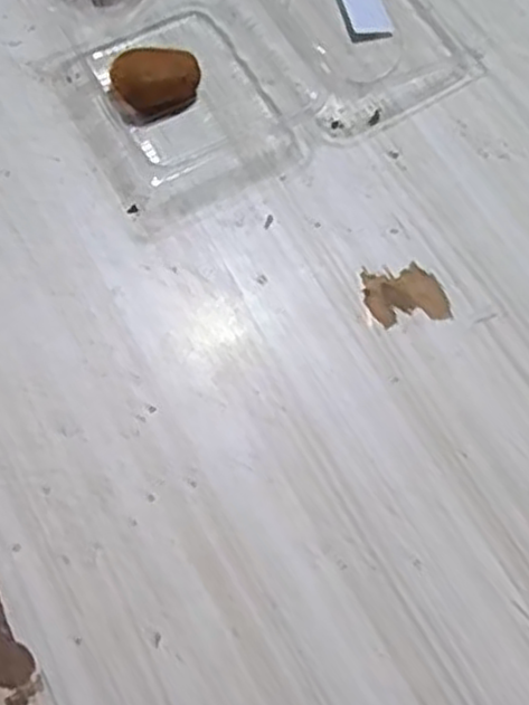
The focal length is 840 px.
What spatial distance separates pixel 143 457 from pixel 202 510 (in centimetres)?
5.5

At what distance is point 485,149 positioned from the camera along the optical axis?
72.2 centimetres

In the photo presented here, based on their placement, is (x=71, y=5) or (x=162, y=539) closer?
(x=162, y=539)

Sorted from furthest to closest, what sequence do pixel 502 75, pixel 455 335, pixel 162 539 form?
pixel 502 75 → pixel 455 335 → pixel 162 539

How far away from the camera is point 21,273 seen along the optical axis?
63.6 cm

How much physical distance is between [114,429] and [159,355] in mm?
64

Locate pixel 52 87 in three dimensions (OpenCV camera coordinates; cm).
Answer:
(-18.3, -22.8, 69.4)

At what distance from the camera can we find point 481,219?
2.300 feet

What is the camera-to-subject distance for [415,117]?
722 mm

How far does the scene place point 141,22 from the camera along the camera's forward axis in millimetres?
727

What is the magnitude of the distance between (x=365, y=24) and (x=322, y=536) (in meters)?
0.448

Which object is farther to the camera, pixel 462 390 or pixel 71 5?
pixel 71 5

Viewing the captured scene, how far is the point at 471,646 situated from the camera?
0.592 metres

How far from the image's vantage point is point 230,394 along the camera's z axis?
62.6cm

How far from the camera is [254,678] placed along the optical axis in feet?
1.860

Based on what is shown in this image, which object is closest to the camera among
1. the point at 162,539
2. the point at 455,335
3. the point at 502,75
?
the point at 162,539

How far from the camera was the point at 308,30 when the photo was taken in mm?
753

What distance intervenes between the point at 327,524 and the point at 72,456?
18.2cm

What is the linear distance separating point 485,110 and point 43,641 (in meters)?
0.548

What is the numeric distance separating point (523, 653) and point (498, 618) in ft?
0.081

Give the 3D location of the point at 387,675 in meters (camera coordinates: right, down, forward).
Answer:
(0.077, 0.204, 0.580)

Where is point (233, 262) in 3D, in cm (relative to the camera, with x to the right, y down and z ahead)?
(-2.5, -7.2, 66.1)

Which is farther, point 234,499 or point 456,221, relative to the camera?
point 456,221
